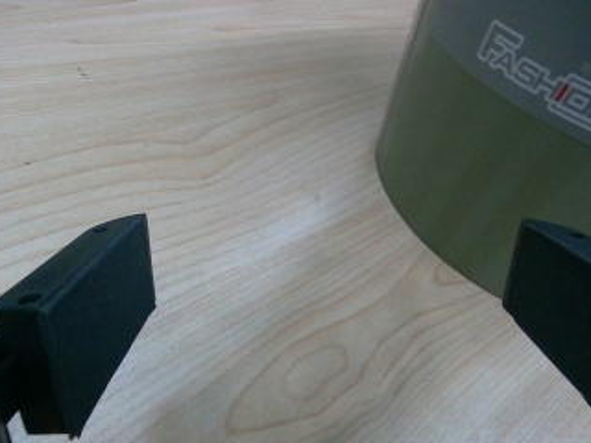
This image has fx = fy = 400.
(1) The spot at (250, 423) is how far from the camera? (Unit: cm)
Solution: 11.4
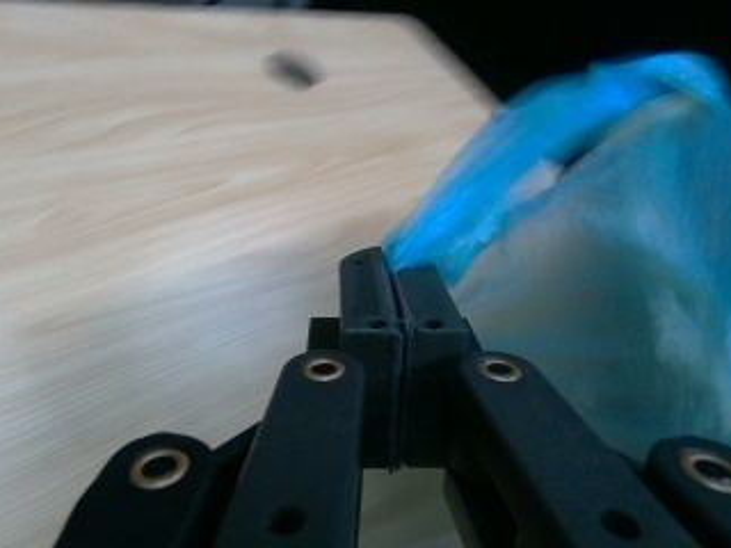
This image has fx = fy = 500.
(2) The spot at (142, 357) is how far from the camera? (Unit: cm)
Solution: 23.0
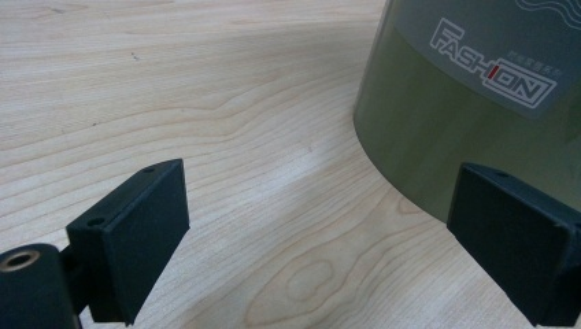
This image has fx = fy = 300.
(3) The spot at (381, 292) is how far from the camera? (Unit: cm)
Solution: 12.9
